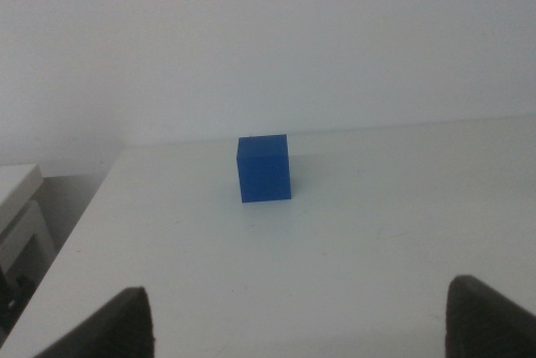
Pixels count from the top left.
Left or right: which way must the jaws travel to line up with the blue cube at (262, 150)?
left
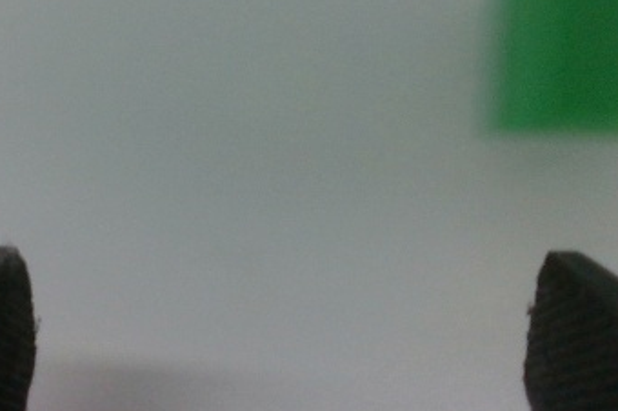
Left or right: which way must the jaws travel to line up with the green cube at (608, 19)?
right
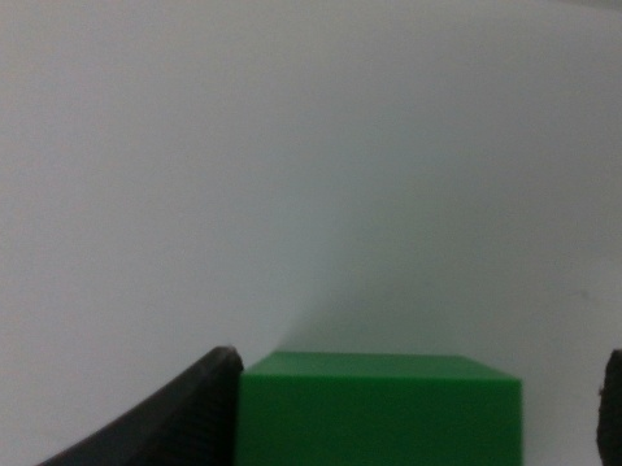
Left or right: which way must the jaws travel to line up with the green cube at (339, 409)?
left
